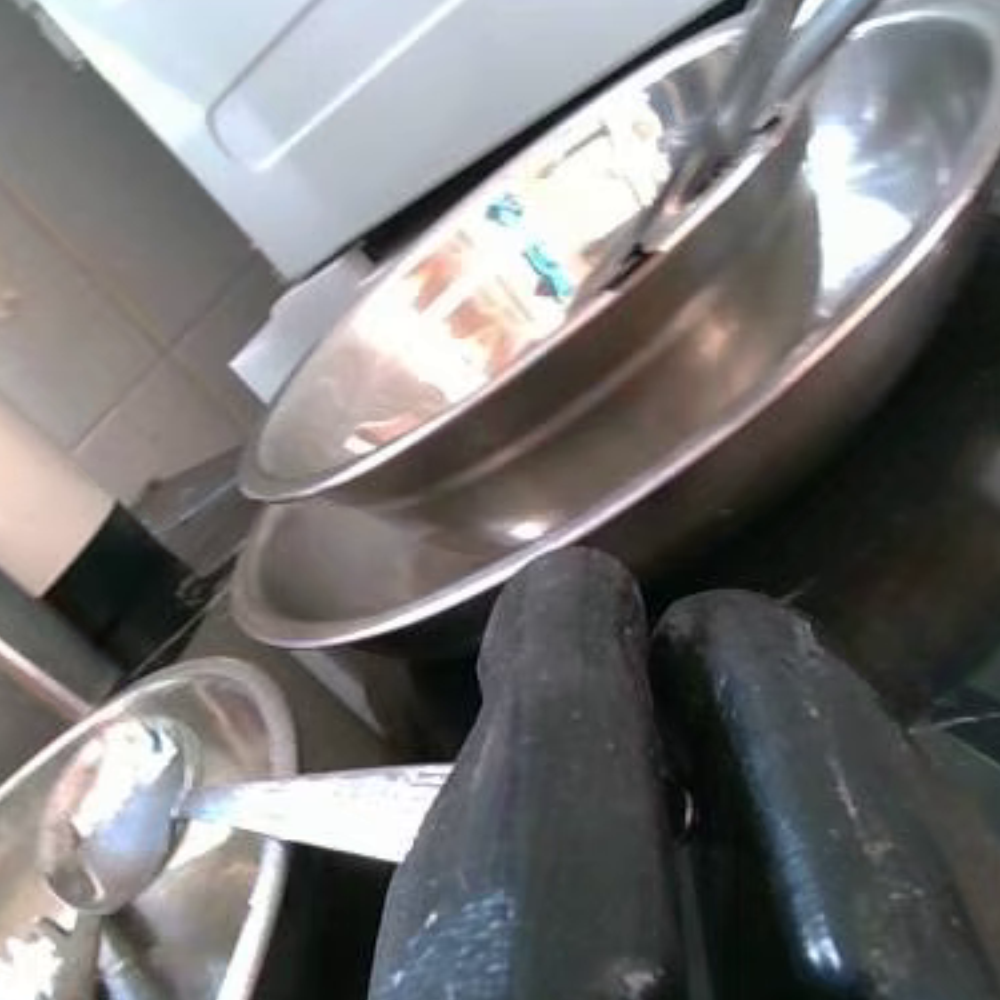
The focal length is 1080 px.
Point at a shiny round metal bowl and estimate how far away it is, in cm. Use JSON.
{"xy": [470, 348], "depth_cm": 25.7}
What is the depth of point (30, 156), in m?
0.607
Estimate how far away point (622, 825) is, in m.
0.061
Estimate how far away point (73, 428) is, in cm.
60.4
